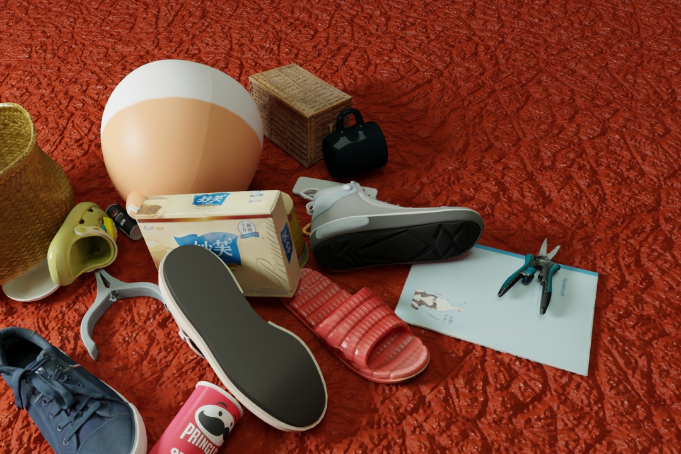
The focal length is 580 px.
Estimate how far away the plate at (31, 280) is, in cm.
93.1
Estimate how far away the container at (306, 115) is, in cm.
111.2
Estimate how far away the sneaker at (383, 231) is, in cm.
90.0
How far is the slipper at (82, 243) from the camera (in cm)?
90.7
